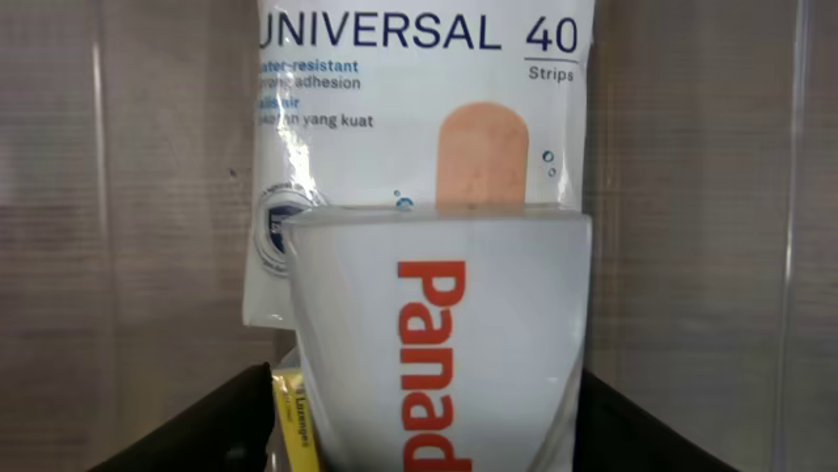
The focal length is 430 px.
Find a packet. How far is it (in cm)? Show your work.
Location: (420, 105)
Opposite edges: (255, 154), (582, 171)
Size in the image = √((582 - 255)² + (171 - 154)²) = 327 px
Actual size ≈ 7.1 cm
Depth = focal length × actual size / size in the image = 430 × 7.1 / 327 = 9.3 cm
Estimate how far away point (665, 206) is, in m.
0.137
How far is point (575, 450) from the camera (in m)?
0.088
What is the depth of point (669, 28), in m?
0.134
